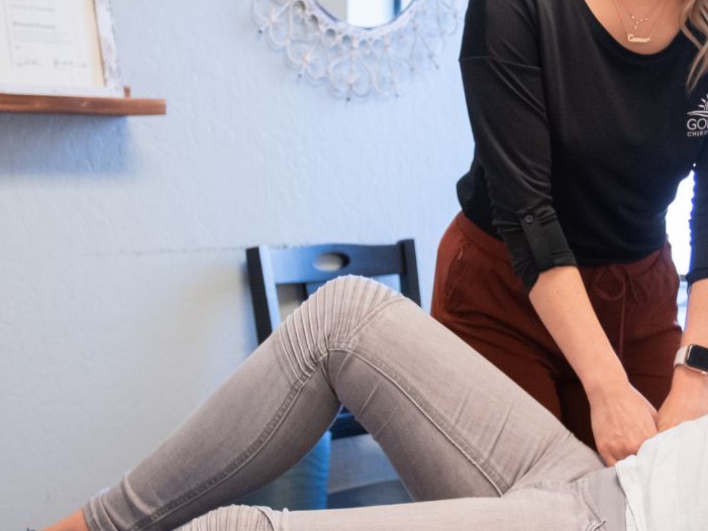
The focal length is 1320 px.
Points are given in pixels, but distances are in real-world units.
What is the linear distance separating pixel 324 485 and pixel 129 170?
715 mm

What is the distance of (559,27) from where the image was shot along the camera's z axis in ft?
5.51

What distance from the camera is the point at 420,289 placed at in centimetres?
297

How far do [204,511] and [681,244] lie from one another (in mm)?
2053

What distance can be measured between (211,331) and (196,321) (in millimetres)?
44

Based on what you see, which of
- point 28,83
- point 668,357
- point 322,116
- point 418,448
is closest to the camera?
point 418,448

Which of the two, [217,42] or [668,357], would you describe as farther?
[217,42]

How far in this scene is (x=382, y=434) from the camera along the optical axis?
158 centimetres

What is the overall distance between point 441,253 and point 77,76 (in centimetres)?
86

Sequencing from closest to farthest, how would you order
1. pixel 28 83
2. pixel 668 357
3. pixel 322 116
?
pixel 668 357, pixel 28 83, pixel 322 116

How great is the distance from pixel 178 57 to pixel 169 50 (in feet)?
0.07

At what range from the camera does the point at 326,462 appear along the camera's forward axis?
266cm

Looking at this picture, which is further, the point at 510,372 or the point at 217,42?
the point at 217,42

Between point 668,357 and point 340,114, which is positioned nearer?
point 668,357

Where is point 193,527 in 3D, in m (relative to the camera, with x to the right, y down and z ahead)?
(-0.16, 0.27, 1.38)

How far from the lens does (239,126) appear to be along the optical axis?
2717 millimetres

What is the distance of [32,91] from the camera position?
2.34 meters

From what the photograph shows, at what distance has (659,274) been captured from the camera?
72.8 inches

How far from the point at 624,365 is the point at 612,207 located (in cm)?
25

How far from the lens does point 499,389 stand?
1.55 meters

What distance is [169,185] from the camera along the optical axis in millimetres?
2620

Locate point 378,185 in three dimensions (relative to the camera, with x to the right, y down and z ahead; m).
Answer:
(0.06, -0.18, 2.95)

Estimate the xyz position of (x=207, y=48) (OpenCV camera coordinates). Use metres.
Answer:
(-0.28, -0.43, 2.66)
